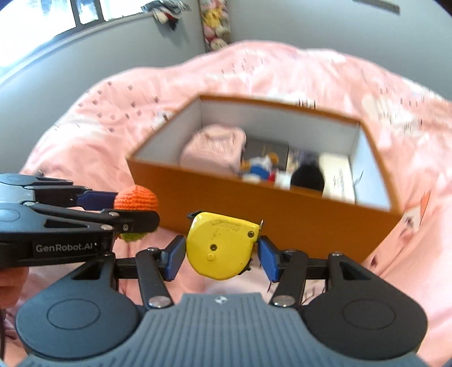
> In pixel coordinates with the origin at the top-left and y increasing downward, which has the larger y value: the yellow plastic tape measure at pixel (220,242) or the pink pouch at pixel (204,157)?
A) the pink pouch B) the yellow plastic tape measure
B
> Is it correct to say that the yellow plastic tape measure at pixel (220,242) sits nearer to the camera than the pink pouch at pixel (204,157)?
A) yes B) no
A
